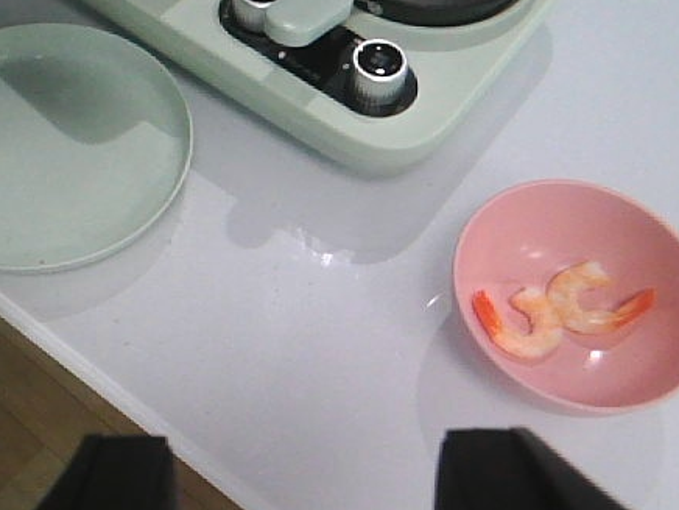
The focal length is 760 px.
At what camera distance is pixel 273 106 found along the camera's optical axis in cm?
45.4

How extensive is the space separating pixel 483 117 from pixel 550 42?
9.1 centimetres

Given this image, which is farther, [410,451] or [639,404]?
[410,451]

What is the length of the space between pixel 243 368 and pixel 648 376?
21.2 cm

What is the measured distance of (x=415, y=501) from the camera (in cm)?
39.5

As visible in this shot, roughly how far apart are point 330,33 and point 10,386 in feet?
3.00

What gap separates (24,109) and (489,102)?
0.31 meters

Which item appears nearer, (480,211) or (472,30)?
(480,211)

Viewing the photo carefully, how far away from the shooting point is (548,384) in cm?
42.7

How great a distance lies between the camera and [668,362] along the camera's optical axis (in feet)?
1.33

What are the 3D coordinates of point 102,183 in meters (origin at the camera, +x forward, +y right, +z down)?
(0.458, -0.144, -0.043)

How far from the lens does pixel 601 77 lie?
560 millimetres

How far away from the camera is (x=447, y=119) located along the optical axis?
445 mm

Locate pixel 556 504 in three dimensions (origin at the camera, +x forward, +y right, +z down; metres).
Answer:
(0.089, 0.025, 0.028)

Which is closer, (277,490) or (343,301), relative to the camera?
(277,490)

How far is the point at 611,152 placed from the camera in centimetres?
52.8

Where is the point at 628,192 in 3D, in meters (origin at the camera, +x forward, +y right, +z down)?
(0.513, 0.186, -0.040)

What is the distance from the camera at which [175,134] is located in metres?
0.48

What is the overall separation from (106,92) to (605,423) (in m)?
0.36

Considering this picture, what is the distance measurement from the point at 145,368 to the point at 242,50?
0.19 m

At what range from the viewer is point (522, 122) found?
53.0cm

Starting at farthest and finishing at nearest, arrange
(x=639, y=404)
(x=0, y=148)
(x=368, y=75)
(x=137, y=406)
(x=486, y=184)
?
(x=486, y=184), (x=0, y=148), (x=368, y=75), (x=137, y=406), (x=639, y=404)

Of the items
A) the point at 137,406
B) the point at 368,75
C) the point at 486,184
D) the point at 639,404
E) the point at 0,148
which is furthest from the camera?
the point at 486,184
